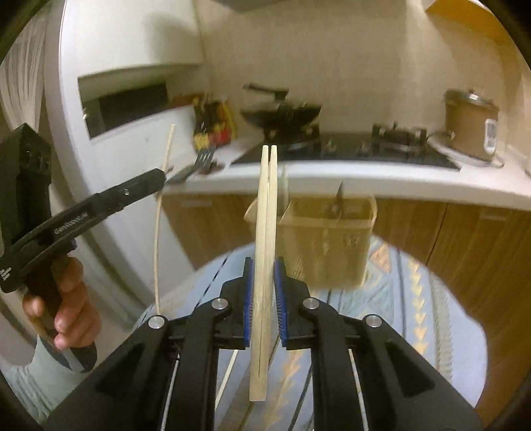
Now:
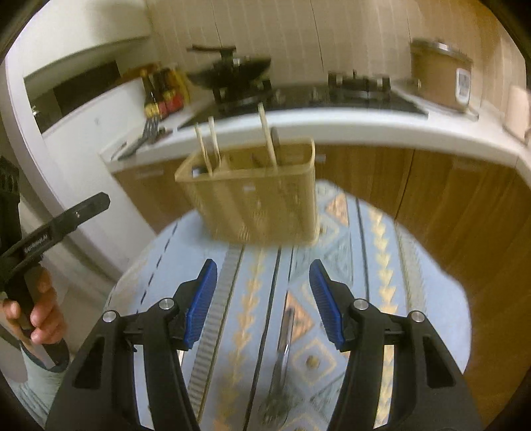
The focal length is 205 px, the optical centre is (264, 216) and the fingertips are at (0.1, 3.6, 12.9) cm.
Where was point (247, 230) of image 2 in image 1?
[303, 272]
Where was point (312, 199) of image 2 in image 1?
[366, 250]
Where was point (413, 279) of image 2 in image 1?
[441, 320]
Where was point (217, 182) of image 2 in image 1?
[285, 227]
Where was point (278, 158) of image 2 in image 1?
[339, 209]
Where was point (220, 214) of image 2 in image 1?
[281, 254]
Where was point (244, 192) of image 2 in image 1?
[308, 239]
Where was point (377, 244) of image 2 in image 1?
[413, 290]
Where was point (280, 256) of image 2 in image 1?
[330, 297]
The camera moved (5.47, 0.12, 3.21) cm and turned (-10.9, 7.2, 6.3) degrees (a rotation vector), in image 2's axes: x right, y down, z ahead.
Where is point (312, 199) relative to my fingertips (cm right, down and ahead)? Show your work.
In image 1: (366, 250)
Lens distortion: too large to triangulate
Estimated depth ~ 24.5 cm
Right of the camera ~ 5.9 cm
Down from the camera ~ -2.0 cm
From the fingertips = (right, down, depth) - fingertips = (5.9, -2.0, 24.5) - (0.1, 3.6, 12.9) = (5.8, -5.6, 11.6) cm
Between the fingers? no
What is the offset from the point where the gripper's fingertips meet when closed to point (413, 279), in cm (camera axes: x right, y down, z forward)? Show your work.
In image 1: (441, 320)
Lens distortion: too large to triangulate
Estimated depth ~ 22.2 cm
Right of the camera ~ 21.0 cm
Down from the camera ~ 9.0 cm
From the fingertips = (right, down, depth) - fingertips = (21.0, 9.0, 22.2) - (0.1, 3.6, 12.9) = (20.9, 5.4, 9.3) cm
Between the fingers? no
